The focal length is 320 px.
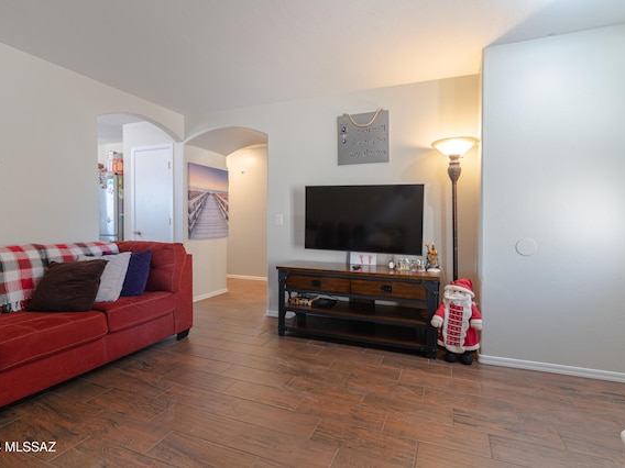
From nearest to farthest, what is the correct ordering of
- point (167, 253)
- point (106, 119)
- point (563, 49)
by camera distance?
point (563, 49)
point (167, 253)
point (106, 119)

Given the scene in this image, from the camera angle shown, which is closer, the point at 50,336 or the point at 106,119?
the point at 50,336

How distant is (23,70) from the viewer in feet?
8.92

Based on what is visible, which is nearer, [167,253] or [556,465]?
[556,465]

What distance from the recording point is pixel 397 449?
1.60 meters

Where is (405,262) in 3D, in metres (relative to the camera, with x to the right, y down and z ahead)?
(0.87, 0.26, 3.04)

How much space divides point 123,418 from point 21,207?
205 cm

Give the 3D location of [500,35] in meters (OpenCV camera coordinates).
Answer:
(1.38, -1.46, 2.38)

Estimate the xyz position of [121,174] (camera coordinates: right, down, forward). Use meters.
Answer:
(-3.06, -0.96, 5.21)

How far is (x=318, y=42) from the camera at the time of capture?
8.11 ft

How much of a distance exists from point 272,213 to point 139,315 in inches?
69.6

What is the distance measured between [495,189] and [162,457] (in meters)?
2.77

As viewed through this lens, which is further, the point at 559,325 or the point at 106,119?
the point at 106,119

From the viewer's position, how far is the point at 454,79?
118 inches

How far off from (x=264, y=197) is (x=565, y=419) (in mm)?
5182

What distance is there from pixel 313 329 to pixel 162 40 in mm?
2707

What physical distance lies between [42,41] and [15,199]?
4.16 ft

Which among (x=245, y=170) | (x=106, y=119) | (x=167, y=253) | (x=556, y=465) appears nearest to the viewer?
(x=556, y=465)

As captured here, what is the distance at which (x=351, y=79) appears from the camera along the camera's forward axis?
10.2 ft

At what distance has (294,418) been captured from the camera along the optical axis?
1854mm

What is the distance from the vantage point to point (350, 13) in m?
2.12

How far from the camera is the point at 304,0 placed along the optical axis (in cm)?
200

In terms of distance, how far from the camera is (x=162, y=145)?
14.9 feet
